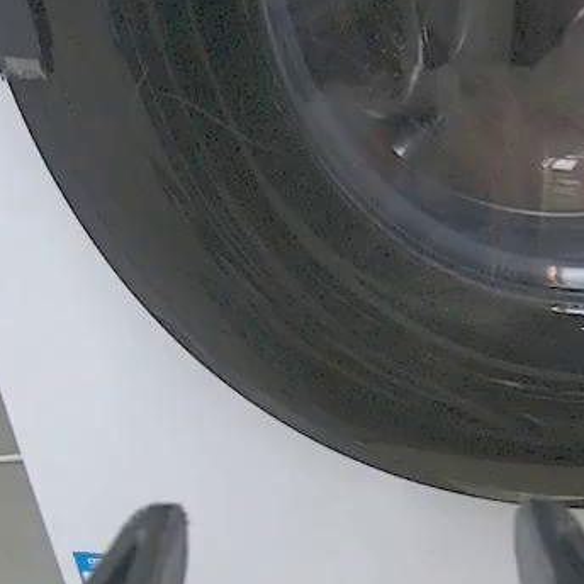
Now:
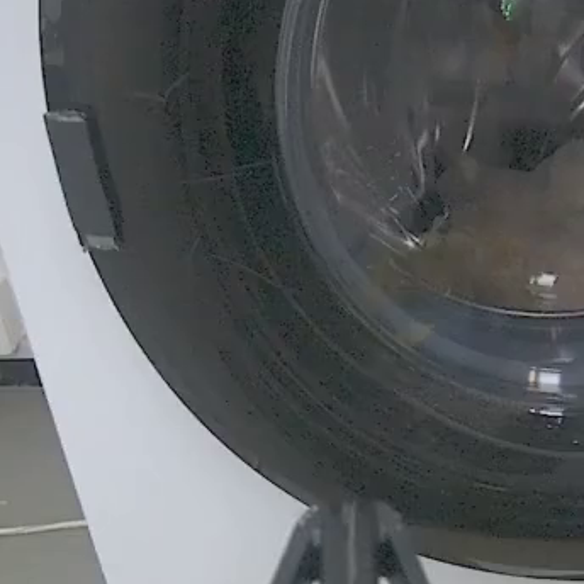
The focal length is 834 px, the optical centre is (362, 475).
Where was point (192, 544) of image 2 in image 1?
[137, 465]
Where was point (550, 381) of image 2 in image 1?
[558, 275]
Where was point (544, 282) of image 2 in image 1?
[559, 166]
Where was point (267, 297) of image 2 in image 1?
[227, 153]
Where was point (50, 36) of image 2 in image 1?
out of view
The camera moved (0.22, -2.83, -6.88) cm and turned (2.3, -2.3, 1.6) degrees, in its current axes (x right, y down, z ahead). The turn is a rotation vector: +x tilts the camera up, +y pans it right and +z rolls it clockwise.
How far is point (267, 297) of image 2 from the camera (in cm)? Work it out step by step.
Match in image 1: (227, 153)
Lens distortion: small
With the camera's turn undone = (227, 153) rotated by (-2.3, 2.3, -1.6) degrees = (255, 196)
Disparity in y = 196 - 297 = -101 px
Pixels from centre = 196 - 475 = -279 px
Depth = (focal length * move down - pixels from centre * move ahead) / disparity = (834 * (-2.83) - (-279) * (-6.88)) / (-101) = (-2360.22 - 1919.52) / (-101) = -4279.74 / (-101) = 42.4 cm
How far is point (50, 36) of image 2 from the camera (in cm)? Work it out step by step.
Match in image 1: out of view, so can't triangulate
Depth by eye: about 34.4 cm
